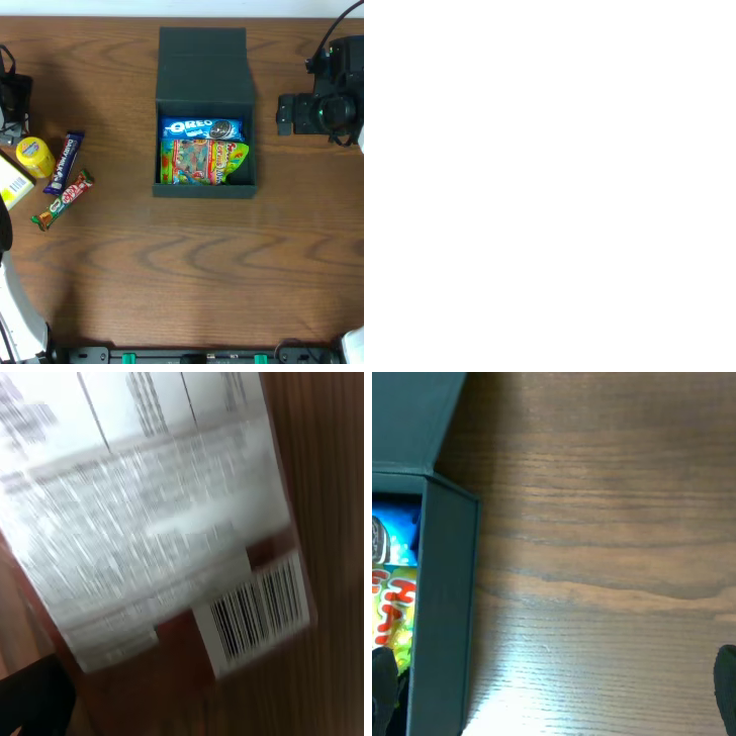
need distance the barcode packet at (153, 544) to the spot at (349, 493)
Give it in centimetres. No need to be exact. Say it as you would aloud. nine centimetres
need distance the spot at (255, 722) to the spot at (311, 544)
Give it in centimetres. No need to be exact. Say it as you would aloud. nine centimetres
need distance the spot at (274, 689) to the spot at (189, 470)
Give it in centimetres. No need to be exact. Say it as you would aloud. eleven centimetres
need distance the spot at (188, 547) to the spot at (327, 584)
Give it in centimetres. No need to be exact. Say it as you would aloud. eight centimetres
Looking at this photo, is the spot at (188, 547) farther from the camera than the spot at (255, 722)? nope
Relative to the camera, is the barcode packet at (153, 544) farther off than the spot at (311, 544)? nope
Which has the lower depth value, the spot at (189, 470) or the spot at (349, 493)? the spot at (189, 470)
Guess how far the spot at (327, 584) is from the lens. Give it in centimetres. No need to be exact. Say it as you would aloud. fourteen centimetres
